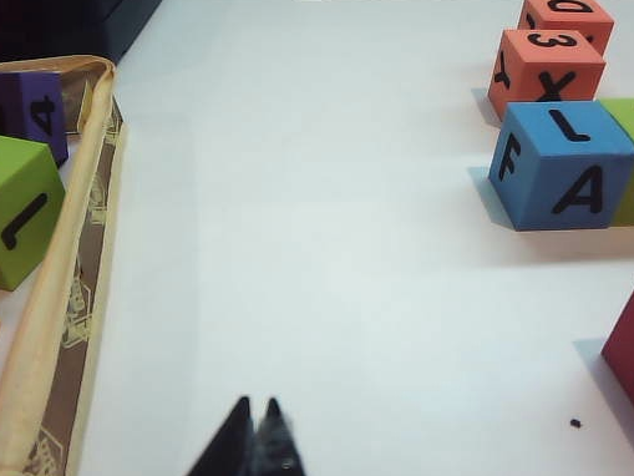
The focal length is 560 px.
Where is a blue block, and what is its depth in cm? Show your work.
Position in the image: (563, 161)
Edge pixels: (492, 165), (633, 165)
Span in the image = 633 − 492 = 141 px
Actual span ≈ 7.1 cm
Distance from the camera = focal length × actual span ÷ span in the image = 560 × 7.1 ÷ 141 = 28.2 cm
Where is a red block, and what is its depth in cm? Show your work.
Position in the image: (546, 11)
Edge pixels: (525, 3), (610, 30)
Span in the image = √((610 − 525)² + (30 − 3)²) = 89 px
Actual span ≈ 6.3 cm
Distance from the camera = focal length × actual span ÷ span in the image = 560 × 6.3 ÷ 89 = 39.6 cm
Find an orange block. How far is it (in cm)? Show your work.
Position in the image: (543, 66)
Edge pixels: (493, 74), (600, 74)
Span in the image = 600 − 493 = 107 px
Actual span ≈ 6.9 cm
Distance from the camera = focal length × actual span ÷ span in the image = 560 × 6.9 ÷ 107 = 36.1 cm
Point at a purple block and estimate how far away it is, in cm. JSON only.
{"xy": [11, 104], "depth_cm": 29.4}
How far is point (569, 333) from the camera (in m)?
0.252
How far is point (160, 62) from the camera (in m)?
0.458
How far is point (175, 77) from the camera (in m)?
0.439
